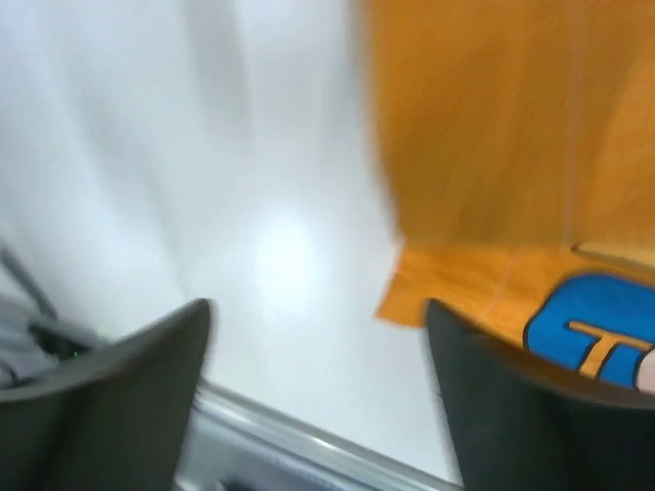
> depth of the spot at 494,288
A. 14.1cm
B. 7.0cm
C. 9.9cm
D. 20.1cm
D
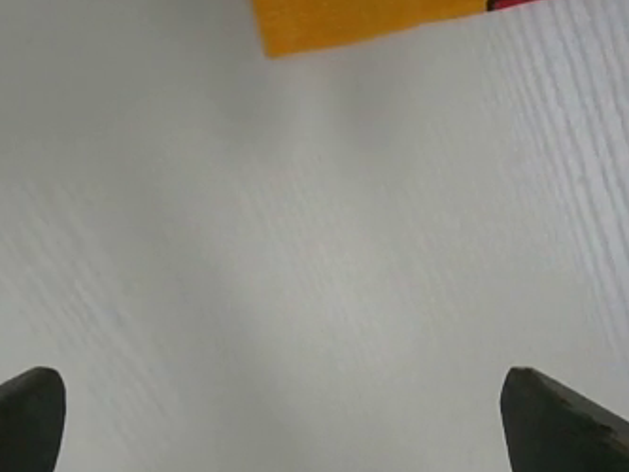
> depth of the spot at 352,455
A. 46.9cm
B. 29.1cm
B
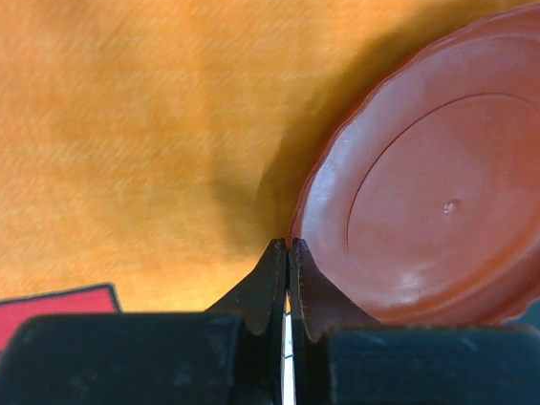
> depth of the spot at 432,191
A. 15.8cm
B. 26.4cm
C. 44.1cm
A
